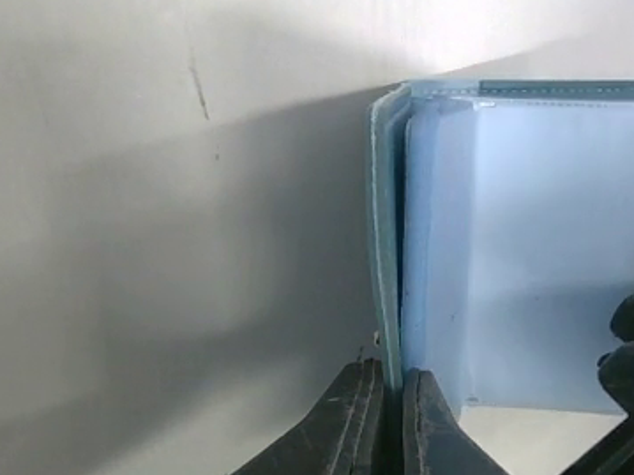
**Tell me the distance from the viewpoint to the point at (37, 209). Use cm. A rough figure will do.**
Estimated at 14 centimetres.

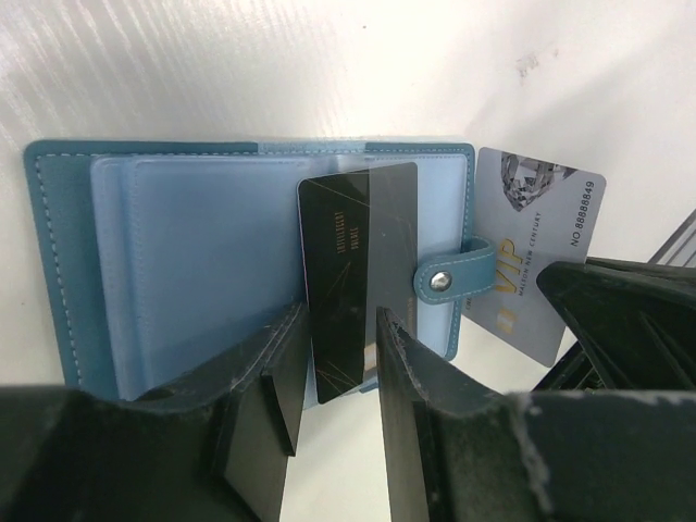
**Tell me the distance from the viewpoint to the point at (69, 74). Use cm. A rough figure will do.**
Estimated at 10 centimetres.

